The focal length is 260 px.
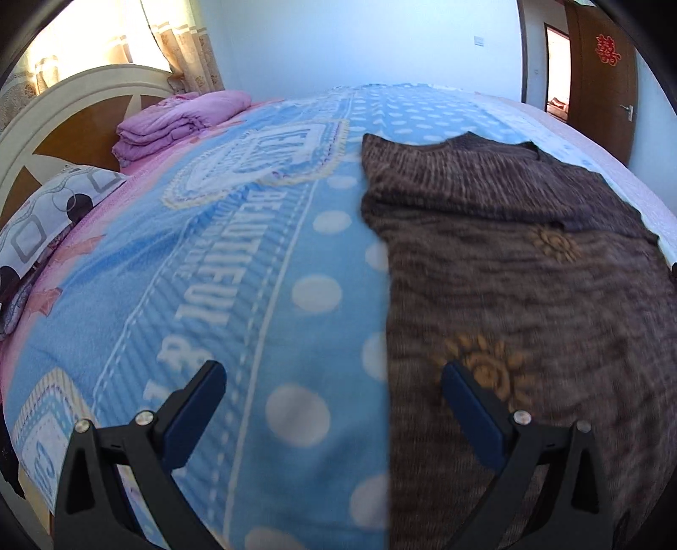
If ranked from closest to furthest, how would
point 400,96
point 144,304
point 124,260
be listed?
point 144,304 < point 124,260 < point 400,96

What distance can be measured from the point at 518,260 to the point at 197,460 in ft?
0.774

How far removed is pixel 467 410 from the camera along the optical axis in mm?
78

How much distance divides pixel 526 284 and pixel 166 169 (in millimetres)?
648

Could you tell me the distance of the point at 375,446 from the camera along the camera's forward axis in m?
0.098

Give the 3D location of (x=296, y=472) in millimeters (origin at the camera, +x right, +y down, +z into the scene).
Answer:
(-15, 83, 94)

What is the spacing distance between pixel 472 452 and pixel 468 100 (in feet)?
3.156

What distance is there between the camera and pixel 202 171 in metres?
0.373

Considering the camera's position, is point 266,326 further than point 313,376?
Yes

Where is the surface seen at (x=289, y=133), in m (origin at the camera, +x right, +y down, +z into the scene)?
(-0.078, -0.294, 0.424)

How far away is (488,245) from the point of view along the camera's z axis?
16.5cm

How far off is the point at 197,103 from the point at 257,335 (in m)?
1.040

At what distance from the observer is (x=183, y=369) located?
13.3 cm

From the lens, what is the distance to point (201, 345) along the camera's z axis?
5.63 inches

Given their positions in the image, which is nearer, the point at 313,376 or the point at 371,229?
the point at 313,376

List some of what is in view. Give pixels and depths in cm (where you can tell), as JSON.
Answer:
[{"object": "brown knit sweater", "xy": [508, 275], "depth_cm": 14.4}, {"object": "headboard", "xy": [54, 110]}, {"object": "sun motif", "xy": [487, 375], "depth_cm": 10.6}, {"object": "blue dotted blanket", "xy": [236, 296], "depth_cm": 16.5}]

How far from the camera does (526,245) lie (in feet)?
0.522

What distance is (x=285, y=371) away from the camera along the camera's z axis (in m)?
0.127
